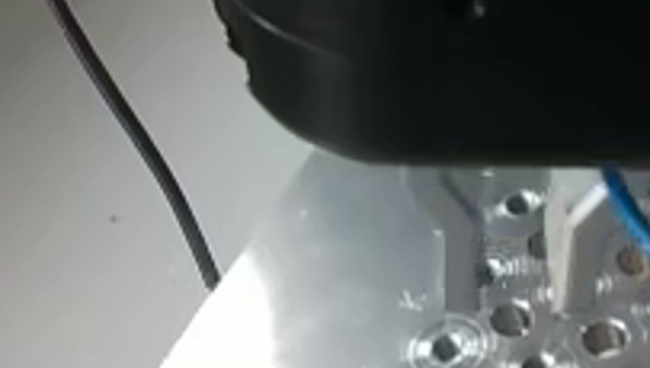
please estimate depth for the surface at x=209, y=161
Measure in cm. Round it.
124 centimeters.

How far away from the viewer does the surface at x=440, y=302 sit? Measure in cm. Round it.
20 centimeters.

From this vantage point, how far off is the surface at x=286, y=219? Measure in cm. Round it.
24 centimeters.

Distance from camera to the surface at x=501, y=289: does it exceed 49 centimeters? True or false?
False.

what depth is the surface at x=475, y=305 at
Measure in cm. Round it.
20 centimeters.

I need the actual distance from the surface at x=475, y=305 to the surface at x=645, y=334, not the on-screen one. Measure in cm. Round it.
4 centimeters.

